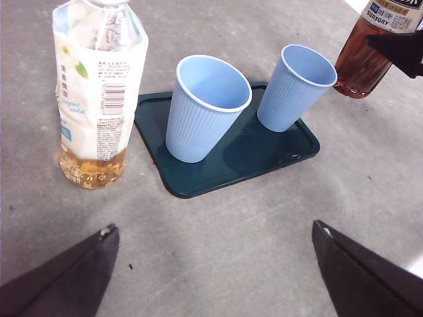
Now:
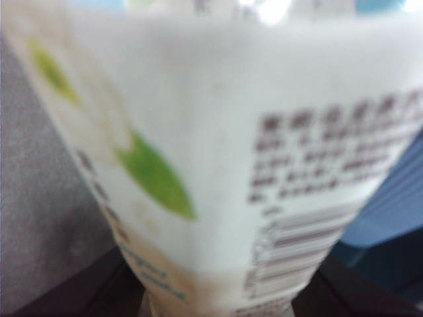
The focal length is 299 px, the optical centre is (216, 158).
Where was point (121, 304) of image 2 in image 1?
on the gripper
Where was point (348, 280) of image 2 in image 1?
on the gripper
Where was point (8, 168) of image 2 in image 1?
out of view
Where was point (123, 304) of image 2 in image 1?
on the gripper
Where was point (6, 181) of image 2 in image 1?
out of view
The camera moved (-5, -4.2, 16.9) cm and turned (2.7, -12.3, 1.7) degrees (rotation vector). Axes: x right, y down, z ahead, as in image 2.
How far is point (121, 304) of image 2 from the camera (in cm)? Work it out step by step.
Same point in image 1: it moves with the camera, so can't triangulate
Estimated depth: about 8.9 cm
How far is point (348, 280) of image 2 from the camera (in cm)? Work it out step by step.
Same point in image 1: it moves with the camera, so can't triangulate
Estimated depth: about 7.8 cm
